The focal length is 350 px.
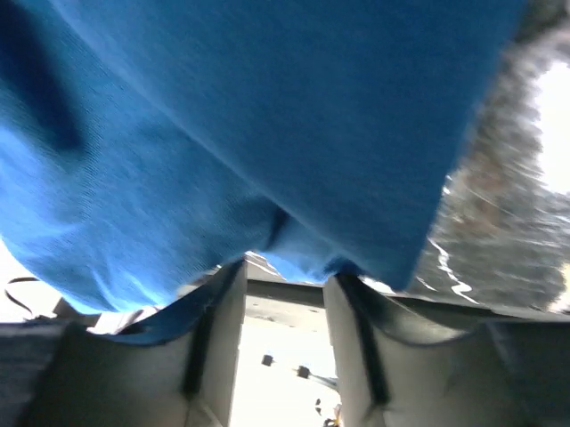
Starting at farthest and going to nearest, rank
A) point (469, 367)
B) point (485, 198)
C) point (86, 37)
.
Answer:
point (485, 198), point (86, 37), point (469, 367)

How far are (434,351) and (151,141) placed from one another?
7.7 cm

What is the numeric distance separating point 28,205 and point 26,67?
4.5 centimetres

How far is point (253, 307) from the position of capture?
0.994ft

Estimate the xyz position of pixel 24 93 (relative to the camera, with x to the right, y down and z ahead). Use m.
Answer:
(-0.058, -0.027, 0.076)

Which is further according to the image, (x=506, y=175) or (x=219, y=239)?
(x=219, y=239)

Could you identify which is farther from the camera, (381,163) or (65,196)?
(65,196)

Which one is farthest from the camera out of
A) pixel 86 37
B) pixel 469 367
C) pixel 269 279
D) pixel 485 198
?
pixel 269 279

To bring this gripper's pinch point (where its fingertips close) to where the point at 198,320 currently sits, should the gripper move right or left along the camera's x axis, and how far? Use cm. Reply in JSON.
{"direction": "left", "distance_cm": 1.9}

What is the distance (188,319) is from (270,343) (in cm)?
48.1

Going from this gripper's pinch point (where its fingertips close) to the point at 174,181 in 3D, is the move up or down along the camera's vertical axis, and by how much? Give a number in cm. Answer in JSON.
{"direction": "up", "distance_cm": 2.9}

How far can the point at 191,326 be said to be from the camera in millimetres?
76

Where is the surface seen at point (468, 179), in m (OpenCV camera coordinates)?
(0.041, -0.009, 0.080)

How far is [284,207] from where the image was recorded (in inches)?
3.24

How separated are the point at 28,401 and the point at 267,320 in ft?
1.03

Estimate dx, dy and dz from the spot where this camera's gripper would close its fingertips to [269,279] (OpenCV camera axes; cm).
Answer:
(-1.0, 2.0, 7.3)

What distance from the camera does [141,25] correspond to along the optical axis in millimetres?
58

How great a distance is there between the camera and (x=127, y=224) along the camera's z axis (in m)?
0.10

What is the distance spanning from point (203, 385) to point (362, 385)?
3.3 cm

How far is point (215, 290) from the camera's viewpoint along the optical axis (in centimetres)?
10.3

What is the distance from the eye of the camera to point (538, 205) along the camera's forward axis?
79 mm

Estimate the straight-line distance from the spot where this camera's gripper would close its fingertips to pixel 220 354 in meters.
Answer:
0.06

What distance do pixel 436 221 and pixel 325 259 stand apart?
3.5 cm

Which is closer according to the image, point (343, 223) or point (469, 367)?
point (469, 367)

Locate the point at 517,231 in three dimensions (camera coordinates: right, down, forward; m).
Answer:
(0.060, 0.004, 0.090)

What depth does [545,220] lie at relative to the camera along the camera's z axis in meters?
0.08

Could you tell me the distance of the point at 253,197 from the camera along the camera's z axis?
0.306 feet
